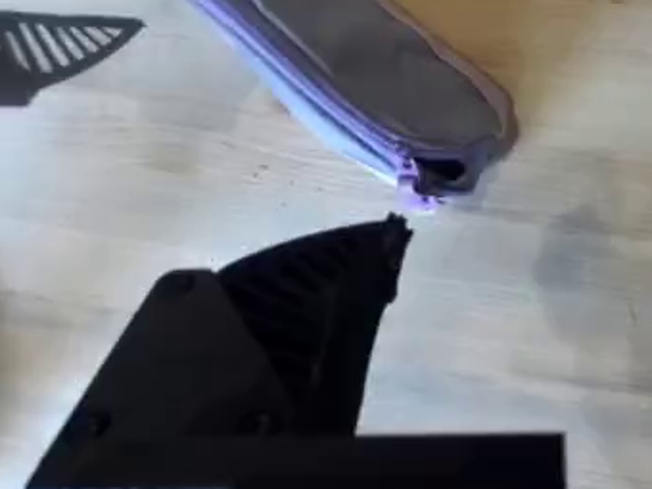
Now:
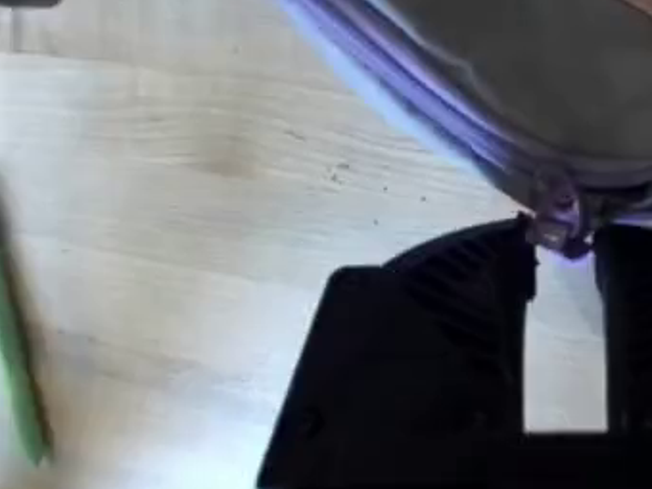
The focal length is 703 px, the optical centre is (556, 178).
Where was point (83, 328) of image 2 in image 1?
[32, 289]
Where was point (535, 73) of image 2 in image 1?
[394, 97]
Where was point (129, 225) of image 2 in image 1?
[86, 208]
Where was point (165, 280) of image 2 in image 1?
[111, 249]
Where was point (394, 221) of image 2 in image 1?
[295, 204]
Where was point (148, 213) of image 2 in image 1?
[104, 199]
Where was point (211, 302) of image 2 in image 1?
[148, 264]
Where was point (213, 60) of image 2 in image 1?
[171, 92]
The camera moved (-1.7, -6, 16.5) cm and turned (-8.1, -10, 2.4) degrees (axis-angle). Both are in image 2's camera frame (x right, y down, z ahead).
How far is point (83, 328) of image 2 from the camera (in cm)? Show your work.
Same point in image 1: (32, 289)
Lens distortion: small
Corrected for the turn = (32, 289) rotated by (8.1, 10, -2.4) degrees = (210, 199)
Shift in y = 199 - 328 = -129 px
Pixels from centre = 199 - 178 = 21 px
Depth = (focal length * move down - pixels from centre * move ahead) / shift = (703 * (-6) - 21 * 16.5) / (-129) = (-4218 - 346.5) / (-129) = -4564.5 / (-129) = 35.4 cm
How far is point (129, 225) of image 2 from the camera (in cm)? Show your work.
Same point in image 1: (86, 208)
Lens distortion: small
Corrected for the turn = (86, 208) rotated by (8.1, 10, -2.4) degrees = (245, 126)
Shift in x = 245 - 129 = 116 px
Pixels from centre = 245 - 556 = -311 px
Depth = (focal length * move right - pixels from centre * move ahead) / shift = (703 * (-1.7) - (-311) * 16.5) / 116 = (-1195.1 - (-5131.5)) / 116 = 3936.4 / 116 = 33.9 cm
